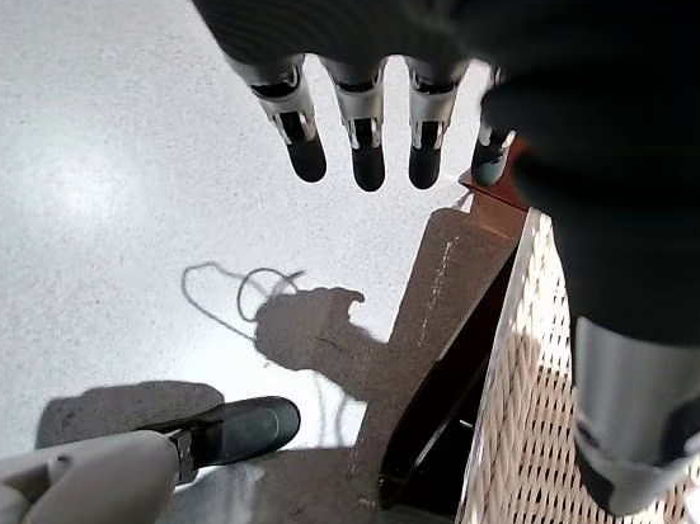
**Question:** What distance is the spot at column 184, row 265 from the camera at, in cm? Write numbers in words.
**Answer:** fifty-three centimetres

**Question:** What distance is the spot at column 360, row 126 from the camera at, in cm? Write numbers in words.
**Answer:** seventeen centimetres

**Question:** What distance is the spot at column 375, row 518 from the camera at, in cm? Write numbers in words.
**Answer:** forty-nine centimetres

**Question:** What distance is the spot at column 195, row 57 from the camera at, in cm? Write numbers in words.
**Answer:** sixty-one centimetres

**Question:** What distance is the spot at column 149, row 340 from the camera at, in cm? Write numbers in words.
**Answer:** forty-nine centimetres

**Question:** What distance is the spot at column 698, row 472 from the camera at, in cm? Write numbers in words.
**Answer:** twenty centimetres

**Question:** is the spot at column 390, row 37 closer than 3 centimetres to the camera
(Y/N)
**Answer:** N

